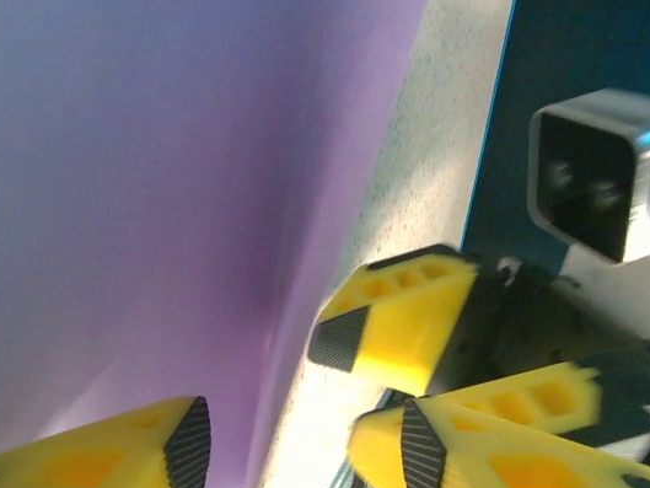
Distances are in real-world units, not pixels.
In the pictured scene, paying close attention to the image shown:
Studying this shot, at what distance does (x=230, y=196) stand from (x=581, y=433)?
4.08 inches

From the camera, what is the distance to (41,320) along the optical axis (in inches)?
3.26

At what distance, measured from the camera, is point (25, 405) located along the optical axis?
0.275 ft

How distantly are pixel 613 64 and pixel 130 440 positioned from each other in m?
0.65

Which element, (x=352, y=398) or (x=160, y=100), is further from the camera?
(x=352, y=398)

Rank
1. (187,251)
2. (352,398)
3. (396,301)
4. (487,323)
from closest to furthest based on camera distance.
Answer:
(187,251) < (396,301) < (487,323) < (352,398)

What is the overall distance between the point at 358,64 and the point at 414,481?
0.487ft

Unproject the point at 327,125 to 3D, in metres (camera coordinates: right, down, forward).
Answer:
(0.001, -0.042, 0.172)

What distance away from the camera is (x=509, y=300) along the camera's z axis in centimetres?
18.7

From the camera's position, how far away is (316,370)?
0.745ft

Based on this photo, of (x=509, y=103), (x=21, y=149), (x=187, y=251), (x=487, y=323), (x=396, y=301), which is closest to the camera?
(x=21, y=149)

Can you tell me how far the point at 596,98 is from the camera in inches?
5.98

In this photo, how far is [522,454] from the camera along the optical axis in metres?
0.07

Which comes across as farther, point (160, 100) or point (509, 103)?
point (509, 103)

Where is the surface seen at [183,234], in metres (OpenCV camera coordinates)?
(-0.034, -0.002, 0.114)

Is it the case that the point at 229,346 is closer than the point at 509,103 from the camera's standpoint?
Yes

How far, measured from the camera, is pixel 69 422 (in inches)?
3.73

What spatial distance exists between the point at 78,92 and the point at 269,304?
0.10m

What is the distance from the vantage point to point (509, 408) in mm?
125

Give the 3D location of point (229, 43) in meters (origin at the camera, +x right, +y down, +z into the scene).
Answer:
(-0.023, -0.047, 0.111)

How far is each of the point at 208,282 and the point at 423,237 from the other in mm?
273

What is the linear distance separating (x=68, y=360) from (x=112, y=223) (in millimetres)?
28

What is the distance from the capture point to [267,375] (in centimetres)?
17.7
